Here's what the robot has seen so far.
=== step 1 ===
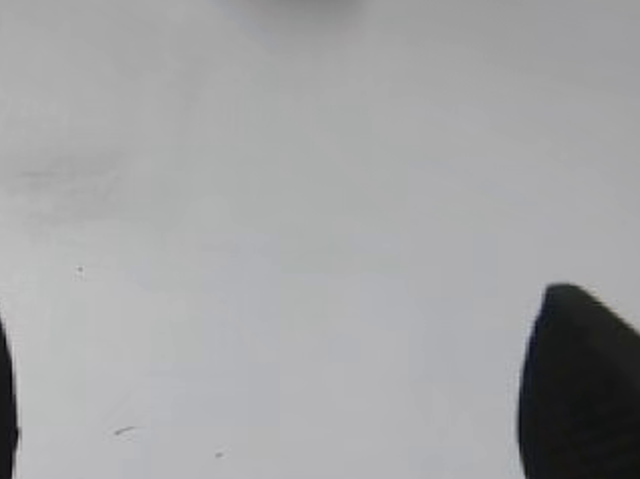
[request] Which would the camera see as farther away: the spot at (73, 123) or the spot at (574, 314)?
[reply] The spot at (73, 123)
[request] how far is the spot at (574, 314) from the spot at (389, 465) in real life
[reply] About 22.7 cm
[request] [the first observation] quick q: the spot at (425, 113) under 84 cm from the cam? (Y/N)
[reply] Y
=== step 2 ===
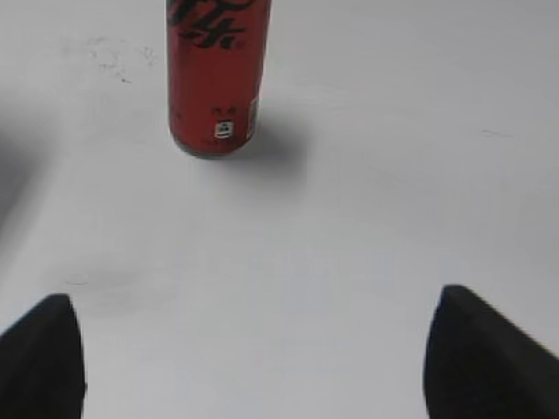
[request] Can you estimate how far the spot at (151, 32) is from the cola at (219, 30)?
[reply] About 15.5 cm
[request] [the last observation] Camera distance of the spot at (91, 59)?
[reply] About 45.4 cm
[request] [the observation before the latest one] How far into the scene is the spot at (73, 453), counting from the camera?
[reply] About 32.2 cm
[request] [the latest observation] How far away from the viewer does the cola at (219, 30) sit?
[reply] About 33.9 cm
